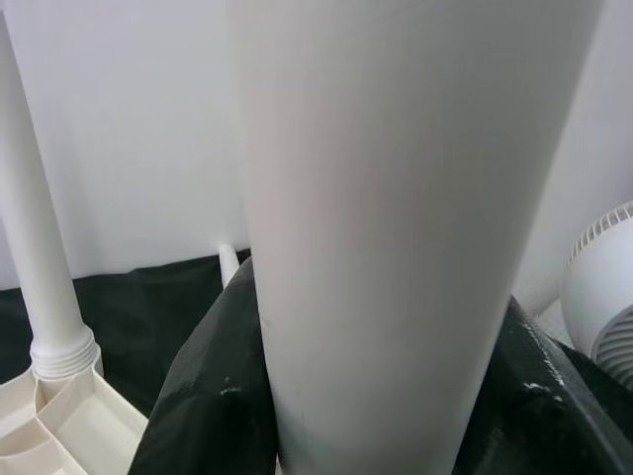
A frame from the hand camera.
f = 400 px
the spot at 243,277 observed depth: 8 cm
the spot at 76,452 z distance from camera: 36 cm
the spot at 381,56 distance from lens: 5 cm
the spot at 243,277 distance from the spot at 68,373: 44 cm
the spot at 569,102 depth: 5 cm
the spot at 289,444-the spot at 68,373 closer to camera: the spot at 289,444
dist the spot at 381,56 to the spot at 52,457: 42 cm
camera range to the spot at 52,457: 33 cm
